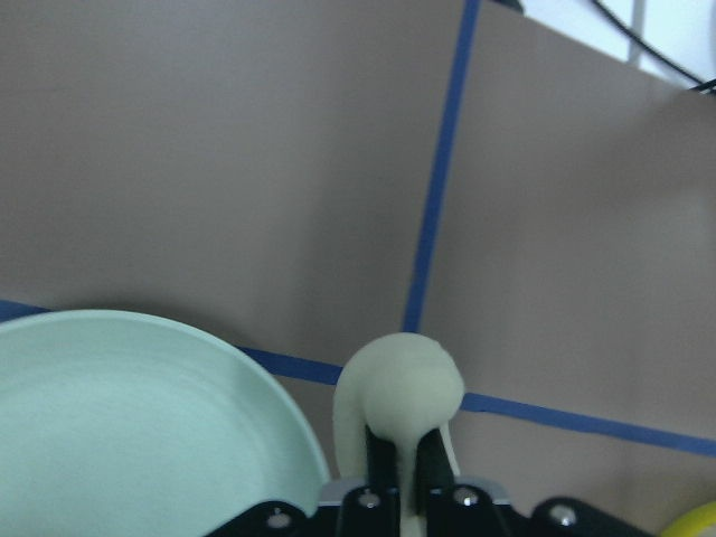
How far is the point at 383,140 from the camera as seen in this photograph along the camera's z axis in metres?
0.28

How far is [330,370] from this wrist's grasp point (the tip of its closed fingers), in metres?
0.10

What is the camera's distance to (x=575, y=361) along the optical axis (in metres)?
0.30

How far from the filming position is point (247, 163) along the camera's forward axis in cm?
25.5

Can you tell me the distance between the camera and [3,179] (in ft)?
0.72

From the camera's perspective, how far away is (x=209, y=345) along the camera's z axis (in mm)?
215

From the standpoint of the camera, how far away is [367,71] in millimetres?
282

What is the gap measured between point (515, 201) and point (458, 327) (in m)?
0.08

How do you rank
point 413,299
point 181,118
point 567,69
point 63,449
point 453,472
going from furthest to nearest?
point 567,69
point 413,299
point 181,118
point 63,449
point 453,472

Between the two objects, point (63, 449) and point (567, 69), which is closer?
point (63, 449)

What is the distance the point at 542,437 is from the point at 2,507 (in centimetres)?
25.7

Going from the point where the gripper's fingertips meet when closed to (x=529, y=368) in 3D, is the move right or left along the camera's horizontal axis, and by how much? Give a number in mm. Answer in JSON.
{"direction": "right", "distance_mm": 82}

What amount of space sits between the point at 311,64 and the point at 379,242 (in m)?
0.10

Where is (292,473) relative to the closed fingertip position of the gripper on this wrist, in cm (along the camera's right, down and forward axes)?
(-4.3, 3.4, 7.1)

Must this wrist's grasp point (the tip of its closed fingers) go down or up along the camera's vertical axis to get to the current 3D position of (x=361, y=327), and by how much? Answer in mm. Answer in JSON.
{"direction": "up", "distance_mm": 28}

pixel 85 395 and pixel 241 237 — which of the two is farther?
pixel 241 237

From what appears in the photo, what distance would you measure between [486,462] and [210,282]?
6.74 inches

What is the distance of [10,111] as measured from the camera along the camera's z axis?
225mm

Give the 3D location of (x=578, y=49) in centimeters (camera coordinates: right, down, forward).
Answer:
(13.9, -14.0, 33.3)

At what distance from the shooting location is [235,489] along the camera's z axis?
0.23m

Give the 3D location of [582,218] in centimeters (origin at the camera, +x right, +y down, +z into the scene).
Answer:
(13.4, -3.0, 31.6)

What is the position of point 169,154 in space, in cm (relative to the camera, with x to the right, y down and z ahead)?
(-9.1, -5.3, 24.4)

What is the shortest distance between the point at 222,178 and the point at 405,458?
165 millimetres

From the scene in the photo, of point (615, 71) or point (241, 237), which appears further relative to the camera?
point (615, 71)

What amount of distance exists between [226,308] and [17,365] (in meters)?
0.09

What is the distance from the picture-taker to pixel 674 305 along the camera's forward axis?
1.090 ft

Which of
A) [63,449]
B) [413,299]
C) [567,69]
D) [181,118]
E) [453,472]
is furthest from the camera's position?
[567,69]
